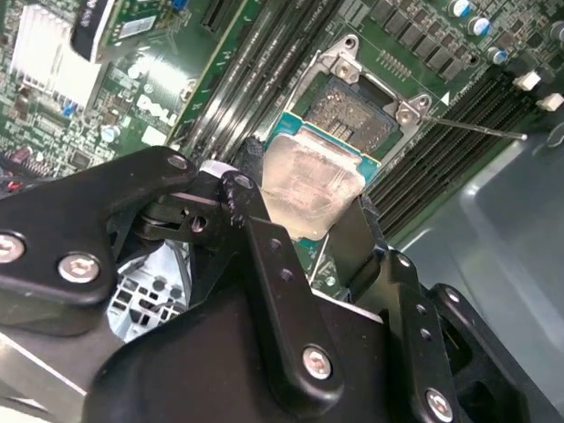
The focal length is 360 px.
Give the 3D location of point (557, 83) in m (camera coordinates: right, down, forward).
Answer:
(0.155, -0.072, 0.201)

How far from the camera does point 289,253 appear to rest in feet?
0.280

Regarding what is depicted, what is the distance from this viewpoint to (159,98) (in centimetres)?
21.8

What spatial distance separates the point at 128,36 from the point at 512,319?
21.5cm

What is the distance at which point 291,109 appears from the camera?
0.217 metres

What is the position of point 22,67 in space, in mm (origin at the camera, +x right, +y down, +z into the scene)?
(-148, -82, 202)

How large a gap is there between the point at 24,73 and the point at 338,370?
0.238 m

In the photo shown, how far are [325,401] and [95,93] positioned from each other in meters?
0.220

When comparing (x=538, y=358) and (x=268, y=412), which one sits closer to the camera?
(x=268, y=412)

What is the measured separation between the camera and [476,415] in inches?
3.56

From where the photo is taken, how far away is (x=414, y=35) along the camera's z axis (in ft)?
0.620

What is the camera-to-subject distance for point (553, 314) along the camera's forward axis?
156 mm

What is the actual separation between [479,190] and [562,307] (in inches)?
3.77

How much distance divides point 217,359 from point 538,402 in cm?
7.9

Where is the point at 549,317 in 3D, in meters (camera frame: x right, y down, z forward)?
(0.117, 0.046, 0.157)

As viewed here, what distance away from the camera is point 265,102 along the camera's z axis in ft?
0.704

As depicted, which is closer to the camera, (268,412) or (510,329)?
(268,412)

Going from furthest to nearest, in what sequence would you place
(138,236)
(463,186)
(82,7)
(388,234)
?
1. (388,234)
2. (463,186)
3. (82,7)
4. (138,236)

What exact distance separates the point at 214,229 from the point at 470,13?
0.177 metres

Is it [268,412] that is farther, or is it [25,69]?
[25,69]

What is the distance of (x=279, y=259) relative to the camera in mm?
82

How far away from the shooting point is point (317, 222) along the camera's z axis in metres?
0.156

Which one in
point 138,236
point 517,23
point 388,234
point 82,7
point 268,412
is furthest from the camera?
point 388,234
